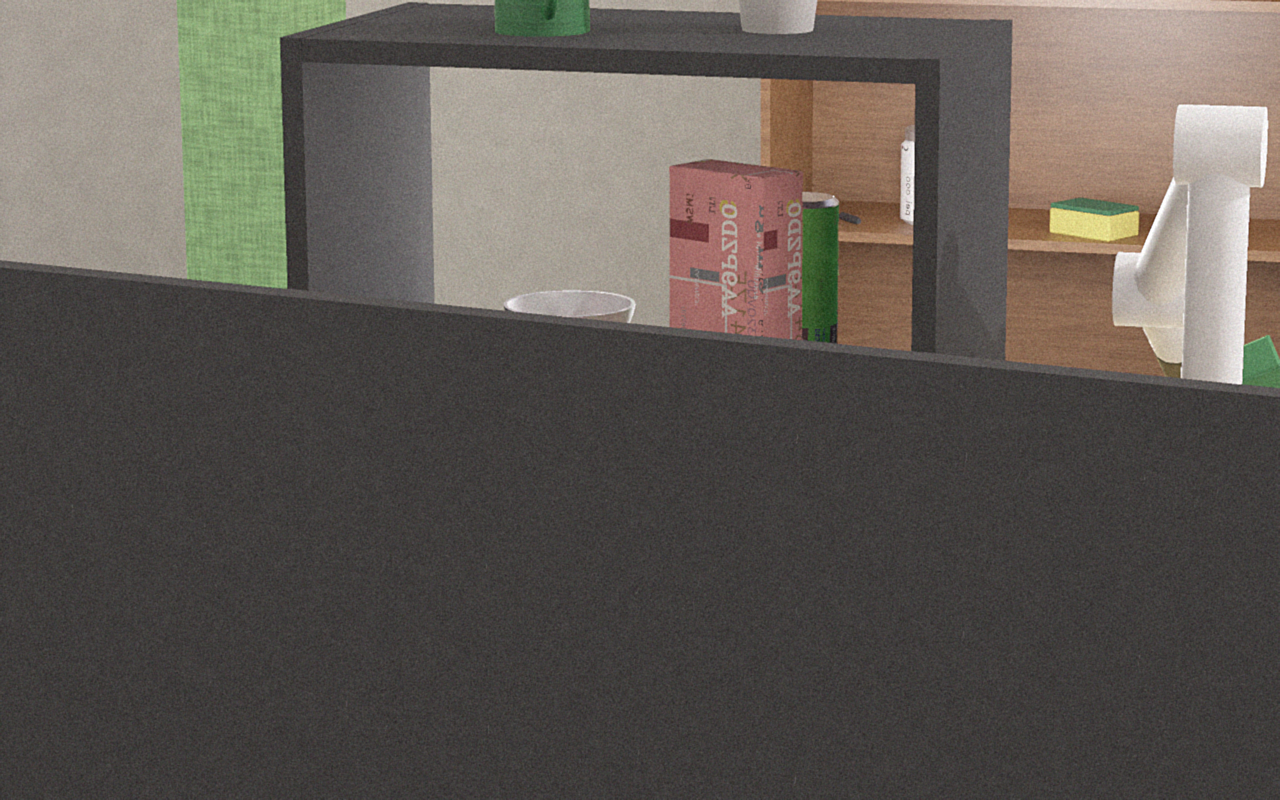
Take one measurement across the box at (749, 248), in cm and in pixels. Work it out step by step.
Actual size ≈ 10.1 cm
Endpoints: (669, 248), (801, 249)
Size in the image = sqrt((801 - 669)^2 + (249 - 248)^2) = 132 px
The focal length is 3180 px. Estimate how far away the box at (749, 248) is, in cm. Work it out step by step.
Distance = focal length * actual size / size in the image = 3180 * 10.1 / 132 = 243.3 cm
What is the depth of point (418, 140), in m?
2.595
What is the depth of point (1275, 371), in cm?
253.7
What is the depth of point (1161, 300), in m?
2.424
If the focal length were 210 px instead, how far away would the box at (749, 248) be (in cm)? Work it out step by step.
Distance = focal length * actual size / size in the image = 210 * 10.1 / 132 = 16.1 cm
